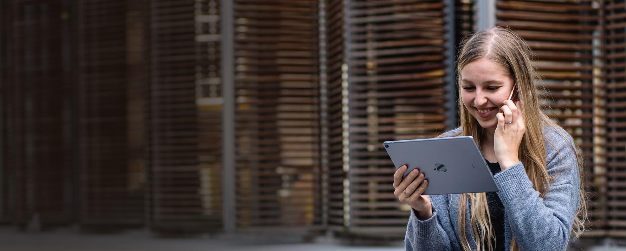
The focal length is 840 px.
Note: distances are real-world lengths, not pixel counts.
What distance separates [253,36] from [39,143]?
5.95 m

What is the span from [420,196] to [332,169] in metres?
8.83

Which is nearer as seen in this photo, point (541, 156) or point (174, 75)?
point (541, 156)

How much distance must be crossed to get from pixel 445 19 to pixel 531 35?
1.29 metres

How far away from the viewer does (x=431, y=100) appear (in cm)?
1008

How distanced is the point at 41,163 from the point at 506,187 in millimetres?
14878

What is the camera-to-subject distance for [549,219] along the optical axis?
226 cm

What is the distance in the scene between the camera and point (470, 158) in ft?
7.39

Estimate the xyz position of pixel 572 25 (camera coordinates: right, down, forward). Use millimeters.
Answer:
(2856, -1094, 9115)

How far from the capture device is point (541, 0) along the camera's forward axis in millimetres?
9211

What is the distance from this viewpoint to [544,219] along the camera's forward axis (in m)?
2.24

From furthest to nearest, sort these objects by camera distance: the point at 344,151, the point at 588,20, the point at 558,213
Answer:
the point at 344,151
the point at 588,20
the point at 558,213

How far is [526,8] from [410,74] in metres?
1.71

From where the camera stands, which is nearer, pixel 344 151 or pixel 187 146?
pixel 344 151

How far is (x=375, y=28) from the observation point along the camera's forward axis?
10426 mm

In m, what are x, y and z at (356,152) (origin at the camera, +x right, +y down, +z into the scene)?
(0.56, 0.34, 10.67)

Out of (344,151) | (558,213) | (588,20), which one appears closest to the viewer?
(558,213)

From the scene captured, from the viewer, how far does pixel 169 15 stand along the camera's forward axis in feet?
43.8

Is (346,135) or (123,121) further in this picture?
(123,121)

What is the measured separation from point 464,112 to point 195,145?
10.9 meters

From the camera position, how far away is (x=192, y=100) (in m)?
13.2

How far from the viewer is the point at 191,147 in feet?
43.3

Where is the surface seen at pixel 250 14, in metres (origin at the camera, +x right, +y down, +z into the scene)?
(-0.92, -1.62, 12.31)
